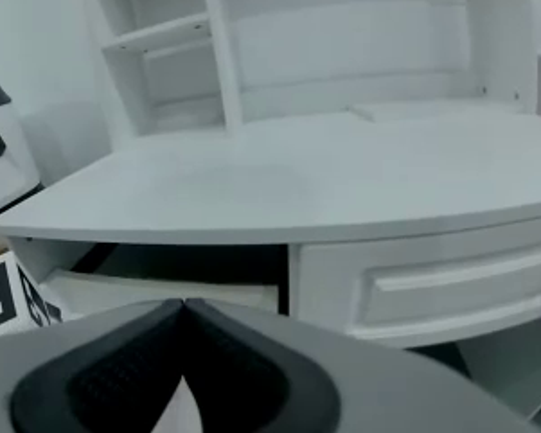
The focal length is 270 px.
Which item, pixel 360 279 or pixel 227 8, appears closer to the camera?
pixel 360 279

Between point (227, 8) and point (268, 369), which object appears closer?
point (268, 369)

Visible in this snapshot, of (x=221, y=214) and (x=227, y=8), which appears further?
(x=227, y=8)

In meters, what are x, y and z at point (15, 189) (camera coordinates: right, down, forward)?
(-0.747, -0.054, 0.573)

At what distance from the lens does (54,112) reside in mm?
753

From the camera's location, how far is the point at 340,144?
1.438 feet

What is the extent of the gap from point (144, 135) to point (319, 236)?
61.7cm

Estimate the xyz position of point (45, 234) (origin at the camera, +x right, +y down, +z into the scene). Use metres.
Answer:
(-0.253, 0.031, 0.245)

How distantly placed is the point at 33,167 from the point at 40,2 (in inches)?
24.92

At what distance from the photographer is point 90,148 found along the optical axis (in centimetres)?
82.5

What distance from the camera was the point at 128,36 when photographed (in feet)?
1.424

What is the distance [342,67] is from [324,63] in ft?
0.164

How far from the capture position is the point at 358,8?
2.017 feet

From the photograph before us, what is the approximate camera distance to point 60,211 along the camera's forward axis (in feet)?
0.915

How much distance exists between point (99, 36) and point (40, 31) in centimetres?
53.7

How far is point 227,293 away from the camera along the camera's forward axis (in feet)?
1.050

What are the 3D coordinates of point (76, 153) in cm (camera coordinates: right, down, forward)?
(-73.0, -22.8, 83.6)

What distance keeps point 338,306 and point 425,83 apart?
2.354ft

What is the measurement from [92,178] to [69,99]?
2.114 feet

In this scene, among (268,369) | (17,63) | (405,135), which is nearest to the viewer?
(268,369)

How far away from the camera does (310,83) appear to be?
2.335 feet

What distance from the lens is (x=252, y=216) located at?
25.7cm

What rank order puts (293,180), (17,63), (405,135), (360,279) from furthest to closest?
(17,63), (405,135), (293,180), (360,279)
